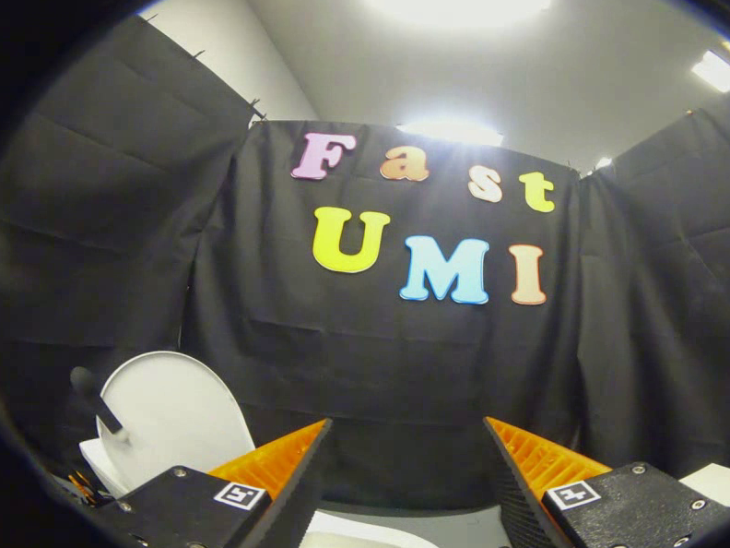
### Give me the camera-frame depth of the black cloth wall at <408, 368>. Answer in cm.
I'd say 109.7 cm.

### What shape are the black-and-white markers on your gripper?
Roughly square.

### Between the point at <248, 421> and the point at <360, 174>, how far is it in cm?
Straight line: 137.7 cm.

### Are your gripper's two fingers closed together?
No, they are spread apart with a gap between them.

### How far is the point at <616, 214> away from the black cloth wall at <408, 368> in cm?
I'd say 126.4 cm.

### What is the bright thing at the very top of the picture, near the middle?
It is a ceiling light.

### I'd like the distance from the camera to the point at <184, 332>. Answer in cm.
Looks like 106.9 cm.

